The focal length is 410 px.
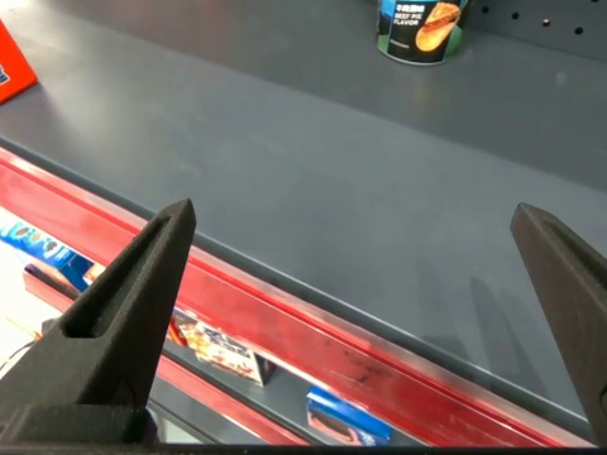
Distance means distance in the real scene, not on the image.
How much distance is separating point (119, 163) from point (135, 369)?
20.3 centimetres

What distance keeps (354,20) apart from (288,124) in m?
0.15

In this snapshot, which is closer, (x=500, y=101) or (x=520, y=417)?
(x=520, y=417)

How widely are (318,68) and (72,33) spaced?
0.20m

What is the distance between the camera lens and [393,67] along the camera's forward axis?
1.067ft

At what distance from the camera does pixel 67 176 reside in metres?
0.26

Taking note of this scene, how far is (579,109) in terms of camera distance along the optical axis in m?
0.30

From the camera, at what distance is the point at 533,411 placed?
174 mm

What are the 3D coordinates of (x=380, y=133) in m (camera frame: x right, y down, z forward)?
(0.053, -0.065, 0.281)

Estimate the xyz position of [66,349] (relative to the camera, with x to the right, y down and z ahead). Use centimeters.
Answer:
(-4.1, 2.1, 7.4)

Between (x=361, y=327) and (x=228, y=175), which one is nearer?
(x=361, y=327)

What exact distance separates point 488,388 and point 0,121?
12.92 inches

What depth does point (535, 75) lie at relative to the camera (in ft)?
1.05

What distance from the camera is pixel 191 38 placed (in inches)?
13.38

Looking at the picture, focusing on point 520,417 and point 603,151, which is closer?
point 520,417

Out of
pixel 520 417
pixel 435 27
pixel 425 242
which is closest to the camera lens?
pixel 520 417

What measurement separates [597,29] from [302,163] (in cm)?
27.4

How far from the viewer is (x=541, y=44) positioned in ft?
1.11

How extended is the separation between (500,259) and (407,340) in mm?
76

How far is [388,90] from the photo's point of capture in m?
0.31

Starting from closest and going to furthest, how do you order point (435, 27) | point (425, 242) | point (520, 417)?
point (520, 417), point (425, 242), point (435, 27)

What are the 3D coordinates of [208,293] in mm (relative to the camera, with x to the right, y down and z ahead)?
(-52, 36, 229)

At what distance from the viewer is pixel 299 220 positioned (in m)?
0.23
